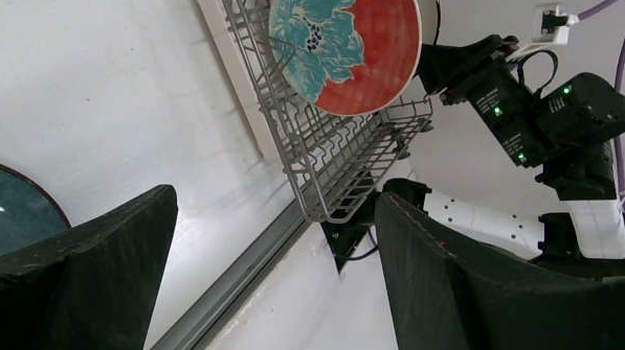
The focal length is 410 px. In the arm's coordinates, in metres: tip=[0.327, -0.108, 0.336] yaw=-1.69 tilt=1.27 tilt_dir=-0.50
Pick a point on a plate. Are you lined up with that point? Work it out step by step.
Plate: at (344, 16)
Where the gripper would land if it went straight down: (5, 217)
Gap right in the picture ≈ 0.297 m
Gap up in the picture ≈ 0.264 m
Picture right, in the arm's axes = (cos(yaw), sin(yaw)) = (cos(-1.69), sin(-1.69)) = (-0.119, -0.993)
Picture up, in the arm's axes = (-sin(yaw), cos(yaw)) = (0.993, -0.119)
Move = gap right × picture right + gap up × picture up = 0.297 × (-0.119, -0.993) + 0.264 × (0.993, -0.119) = (0.227, -0.326) m
New position = tip + move = (0.327, -0.108) + (0.227, -0.326) = (0.554, -0.434) m
Length of the move = √(0.227² + (-0.326)²) = 0.397 m
Lined up (within 0.02 m)? 0.397 ≥ 0.02, so no
